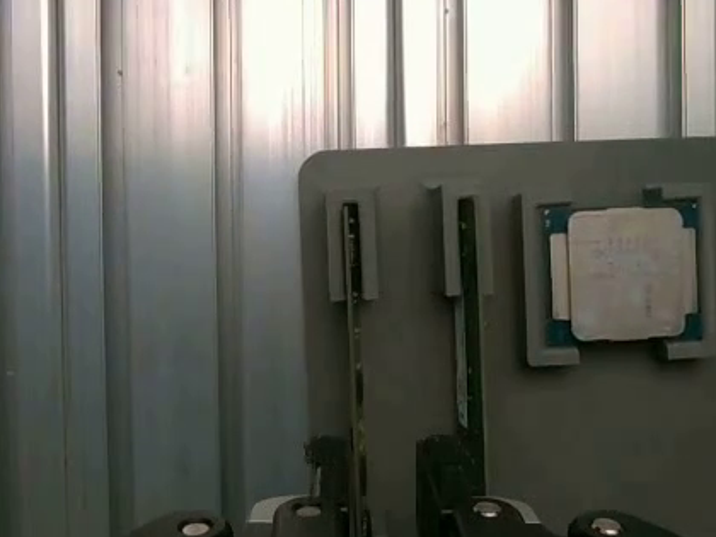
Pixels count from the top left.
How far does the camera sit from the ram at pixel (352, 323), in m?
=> The camera is separated from the ram at pixel (352, 323) by 0.207m.
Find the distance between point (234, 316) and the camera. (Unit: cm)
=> The z-distance from the camera to point (234, 316) is 23.8cm.
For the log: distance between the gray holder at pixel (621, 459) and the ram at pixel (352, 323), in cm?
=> A straight line from the gray holder at pixel (621, 459) to the ram at pixel (352, 323) would be 11.0cm long.
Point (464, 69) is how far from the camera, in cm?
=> From where the picture was taken, point (464, 69) is about 23.6cm away.
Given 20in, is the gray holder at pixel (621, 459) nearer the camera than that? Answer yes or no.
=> yes
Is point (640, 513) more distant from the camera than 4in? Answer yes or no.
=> yes
